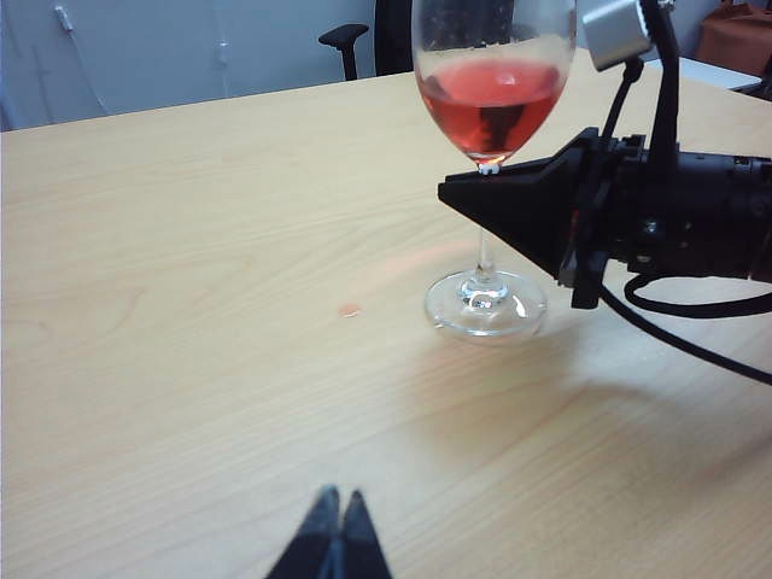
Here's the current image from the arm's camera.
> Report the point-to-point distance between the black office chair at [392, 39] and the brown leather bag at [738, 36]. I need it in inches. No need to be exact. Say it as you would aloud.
fifty-five inches
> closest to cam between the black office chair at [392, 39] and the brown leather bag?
the black office chair
